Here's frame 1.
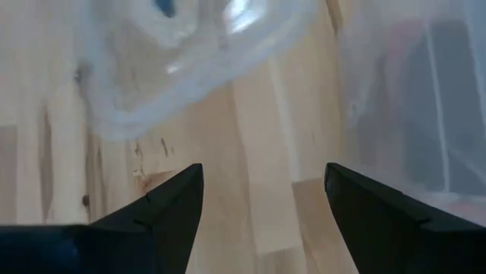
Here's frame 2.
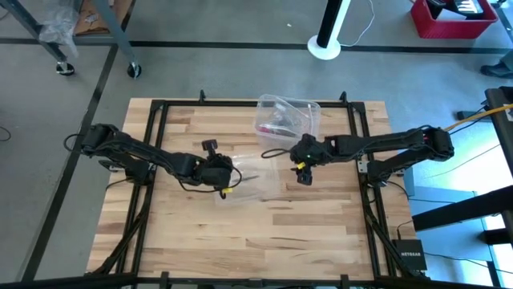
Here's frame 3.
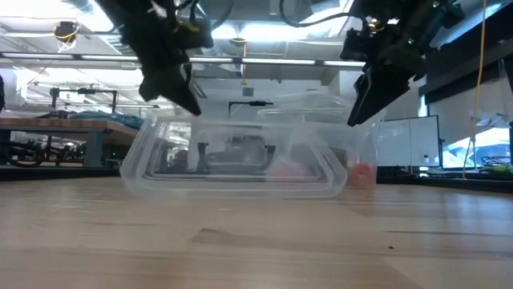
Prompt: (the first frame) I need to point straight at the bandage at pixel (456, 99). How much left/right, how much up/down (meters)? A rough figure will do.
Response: Right: 0.21 m, then up: 0.00 m

